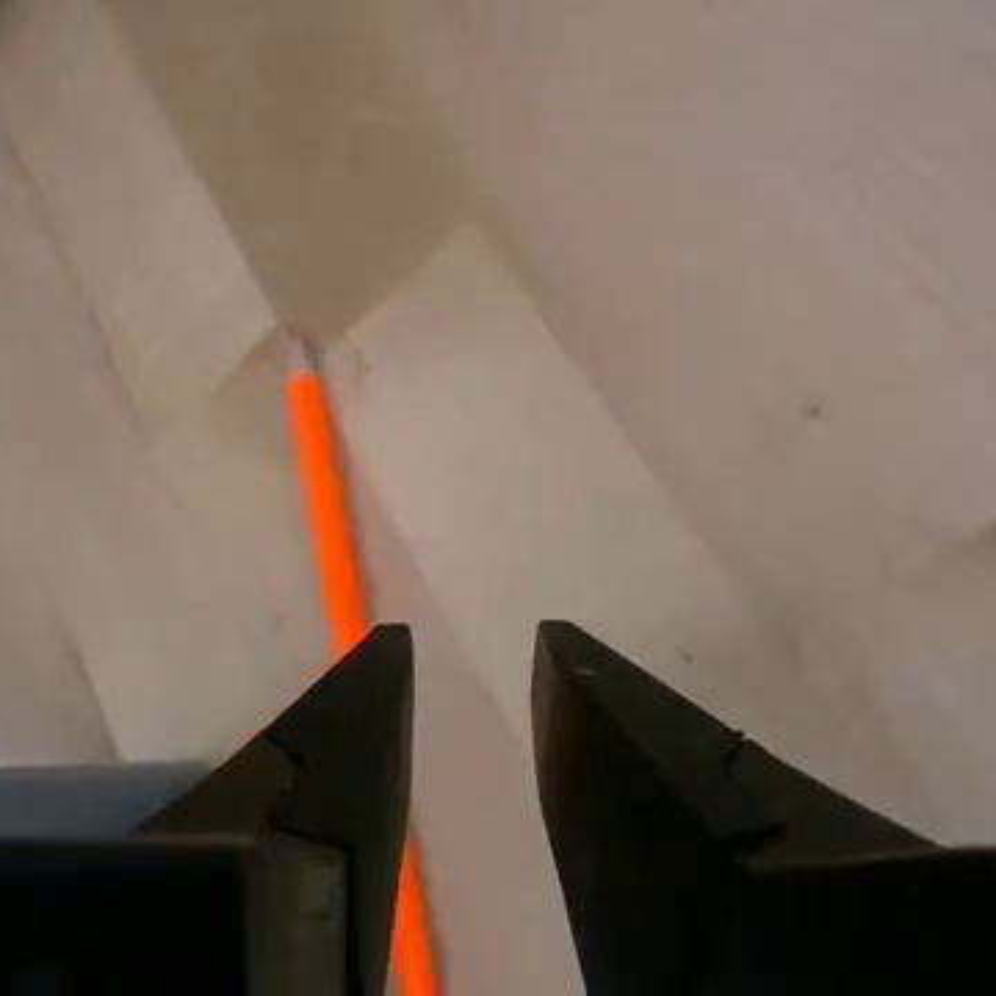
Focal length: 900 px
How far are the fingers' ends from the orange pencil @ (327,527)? From the end effector fingertips to the orange pencil @ (327,527) it is 7.3 cm.
